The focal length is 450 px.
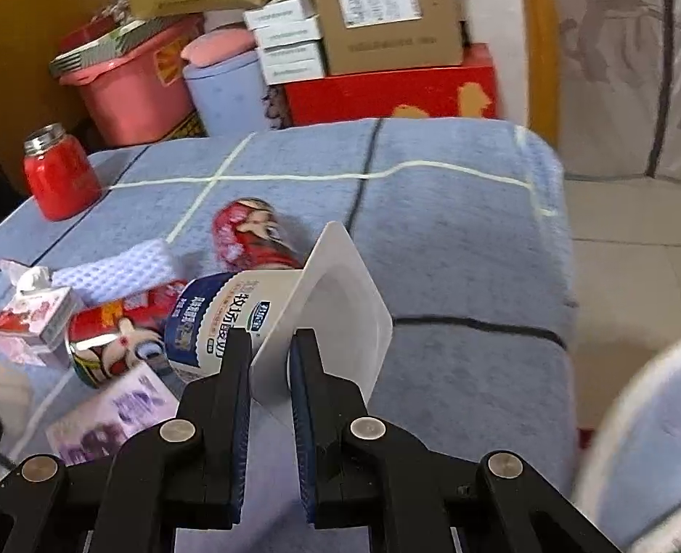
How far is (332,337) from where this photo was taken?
14.9 centimetres

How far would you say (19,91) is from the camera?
664 mm

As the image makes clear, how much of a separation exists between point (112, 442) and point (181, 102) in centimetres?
84.9

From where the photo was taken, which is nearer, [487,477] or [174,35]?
[487,477]

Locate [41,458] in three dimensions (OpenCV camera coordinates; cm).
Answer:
(-5.1, 3.4, 6.2)

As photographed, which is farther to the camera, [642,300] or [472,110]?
[642,300]

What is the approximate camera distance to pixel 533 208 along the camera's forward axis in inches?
13.00

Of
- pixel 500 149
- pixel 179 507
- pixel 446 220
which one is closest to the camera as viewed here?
pixel 179 507

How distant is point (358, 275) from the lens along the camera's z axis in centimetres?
15.8

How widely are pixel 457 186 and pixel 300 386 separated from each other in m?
0.29

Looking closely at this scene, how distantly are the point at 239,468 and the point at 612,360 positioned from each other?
92.0 centimetres

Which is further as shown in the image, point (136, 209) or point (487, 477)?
point (136, 209)

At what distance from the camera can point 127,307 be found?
23.6 centimetres

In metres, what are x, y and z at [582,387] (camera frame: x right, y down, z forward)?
(0.473, 0.219, 0.755)

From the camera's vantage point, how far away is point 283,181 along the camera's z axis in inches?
16.15

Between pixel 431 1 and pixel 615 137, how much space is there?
80.3cm

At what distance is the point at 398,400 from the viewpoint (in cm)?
22.0

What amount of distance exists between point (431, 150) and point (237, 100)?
556mm

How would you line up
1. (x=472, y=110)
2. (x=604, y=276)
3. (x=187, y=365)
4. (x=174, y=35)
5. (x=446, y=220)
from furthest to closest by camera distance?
(x=604, y=276) > (x=174, y=35) > (x=472, y=110) > (x=446, y=220) > (x=187, y=365)

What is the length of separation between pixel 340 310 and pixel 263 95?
781mm

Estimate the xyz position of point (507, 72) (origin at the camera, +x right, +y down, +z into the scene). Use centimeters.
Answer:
(36.5, -40.7, 81.9)

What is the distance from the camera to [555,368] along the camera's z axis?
8.70 inches

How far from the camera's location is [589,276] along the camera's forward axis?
948 millimetres
